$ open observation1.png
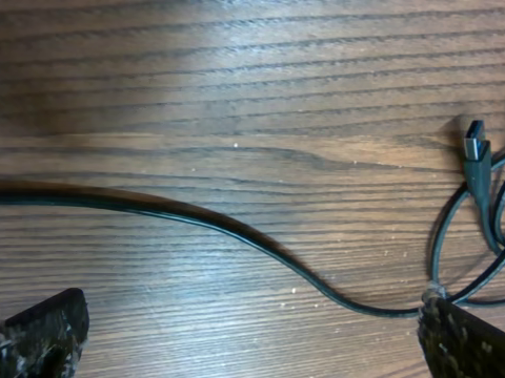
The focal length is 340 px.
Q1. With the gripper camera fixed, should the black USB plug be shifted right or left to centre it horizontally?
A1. left

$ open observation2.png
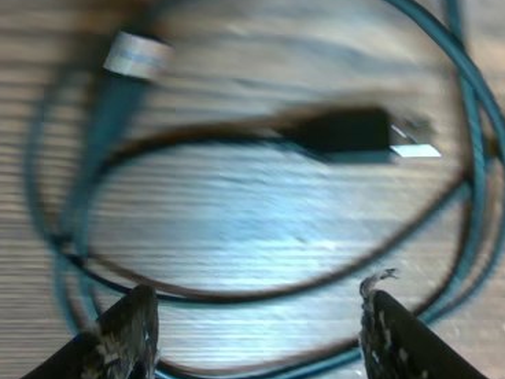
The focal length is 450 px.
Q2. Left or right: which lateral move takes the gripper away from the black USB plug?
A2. left

